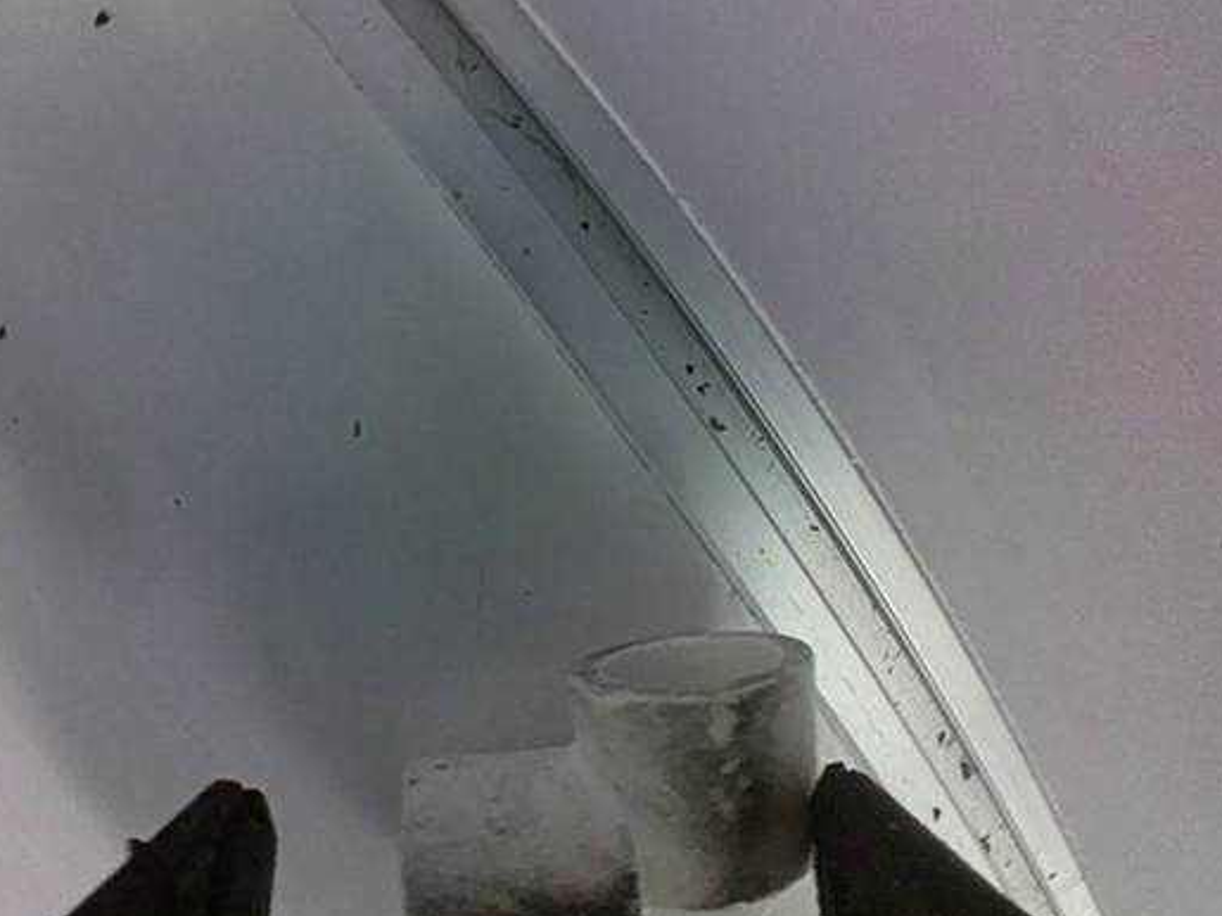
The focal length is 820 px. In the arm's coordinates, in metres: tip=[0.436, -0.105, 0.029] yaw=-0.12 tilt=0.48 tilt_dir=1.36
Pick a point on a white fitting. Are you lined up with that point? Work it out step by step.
White fitting: pixel (561, 864)
Spot straight below the gripper: (552, 819)
Offset right in the image ≈ 0.002 m
Offset up in the image ≈ -0.006 m
Image right, in the arm's axes = (cos(yaw), sin(yaw)) = (cos(-0.12), sin(-0.12)) = (0.993, -0.120)
Image up, in the arm's axes = (-sin(yaw), cos(yaw)) = (0.120, 0.993)
Move = offset right × image right + offset up × image up = 0.002 × (0.993, -0.120) + (-0.006) × (0.120, 0.993) = (0.001, -0.006) m
Target = tip + move = (0.436, -0.105) + (0.001, -0.006) = (0.437, -0.111) m
Length of the move = √(0.001² + (-0.006)²) = 0.006 m
Lined up (within 0.02 m)? 0.006 < 0.02, so yes
